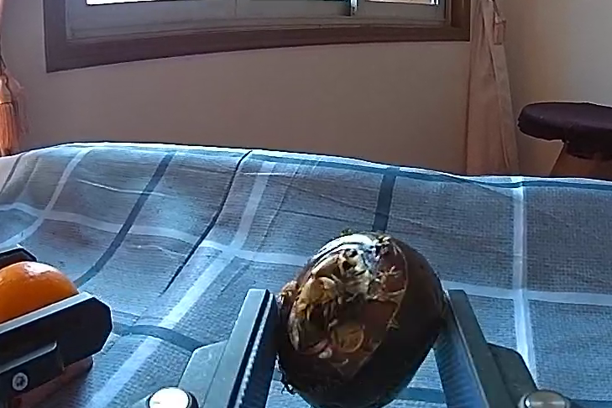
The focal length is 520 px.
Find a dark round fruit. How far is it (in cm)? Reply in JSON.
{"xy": [362, 313], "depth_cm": 10.2}
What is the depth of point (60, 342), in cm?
11.8
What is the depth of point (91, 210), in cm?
42.3
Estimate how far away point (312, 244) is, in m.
0.373
